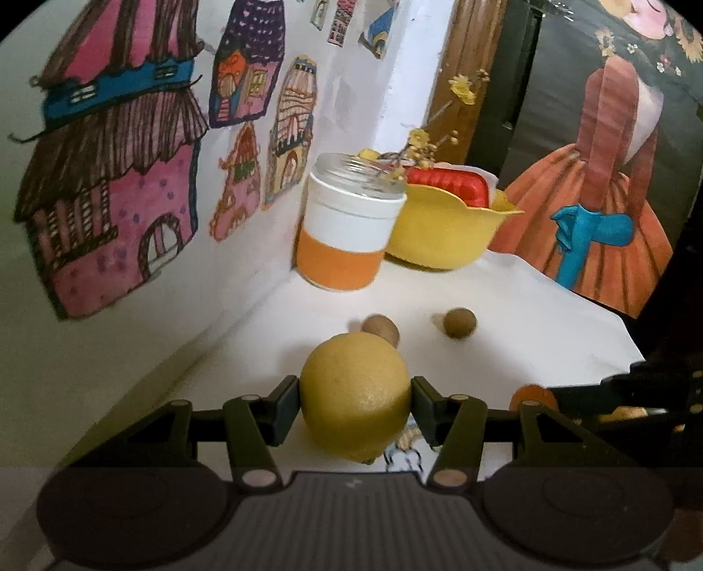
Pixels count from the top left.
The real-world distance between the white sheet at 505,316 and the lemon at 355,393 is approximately 261 millimetres.
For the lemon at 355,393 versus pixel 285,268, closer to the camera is the lemon at 355,393.
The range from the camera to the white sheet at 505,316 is 328 millimetres.
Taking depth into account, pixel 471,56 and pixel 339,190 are 371 millimetres apart.
